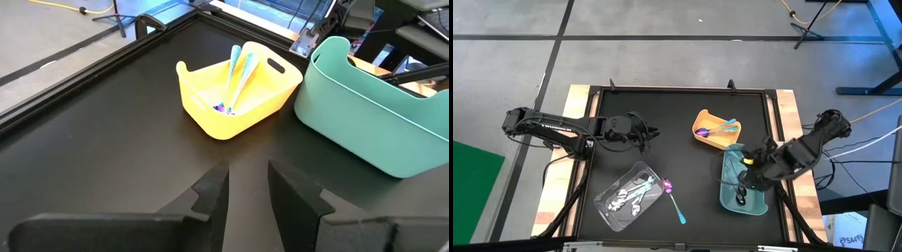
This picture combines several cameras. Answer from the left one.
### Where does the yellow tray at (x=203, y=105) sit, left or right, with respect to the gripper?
Left.

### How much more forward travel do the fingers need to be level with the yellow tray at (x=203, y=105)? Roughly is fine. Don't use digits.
Twenty-one centimetres.

